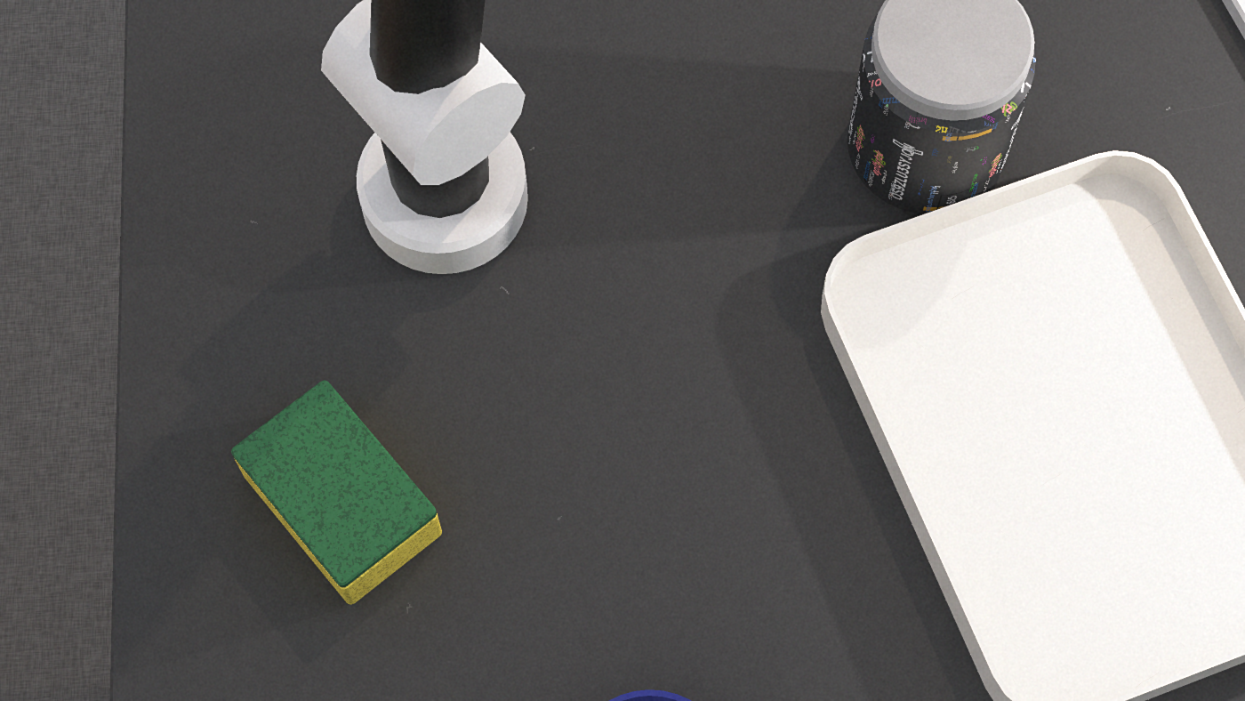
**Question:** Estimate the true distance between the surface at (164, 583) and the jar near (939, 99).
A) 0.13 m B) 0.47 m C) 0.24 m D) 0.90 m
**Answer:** B

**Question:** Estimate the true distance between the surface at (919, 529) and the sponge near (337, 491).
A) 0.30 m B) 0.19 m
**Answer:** A

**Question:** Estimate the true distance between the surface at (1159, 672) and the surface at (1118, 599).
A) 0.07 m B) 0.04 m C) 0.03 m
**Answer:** B

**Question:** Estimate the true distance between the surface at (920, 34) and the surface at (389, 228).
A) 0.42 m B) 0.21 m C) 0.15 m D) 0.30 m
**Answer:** D

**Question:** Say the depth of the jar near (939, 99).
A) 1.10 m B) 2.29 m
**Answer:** A

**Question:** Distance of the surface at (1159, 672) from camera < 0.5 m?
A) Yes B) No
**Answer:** B

